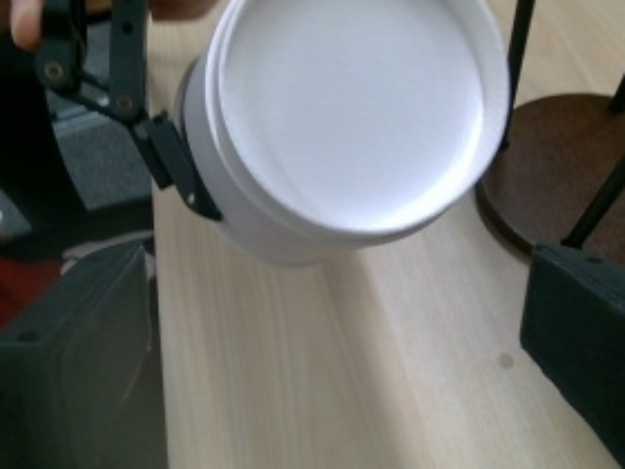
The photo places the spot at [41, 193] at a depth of 478 millimeters.
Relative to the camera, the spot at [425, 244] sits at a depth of 244 millimeters.
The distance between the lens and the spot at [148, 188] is 1123 millimeters.
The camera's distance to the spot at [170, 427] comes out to 212 millimeters.
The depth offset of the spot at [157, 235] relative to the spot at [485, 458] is 76 millimeters.
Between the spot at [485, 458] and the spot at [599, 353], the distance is 136 millimeters.
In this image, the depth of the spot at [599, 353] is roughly 77 millimeters.
